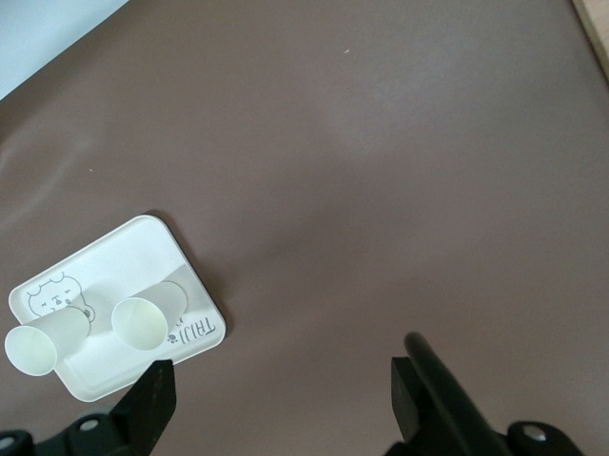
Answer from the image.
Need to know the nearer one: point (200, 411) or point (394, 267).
point (394, 267)

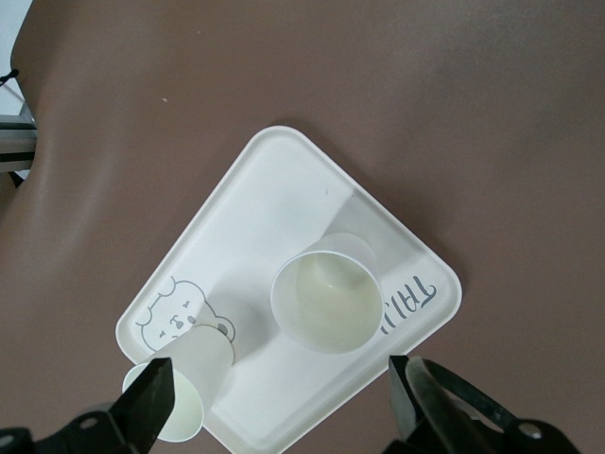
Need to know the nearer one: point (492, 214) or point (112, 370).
point (492, 214)

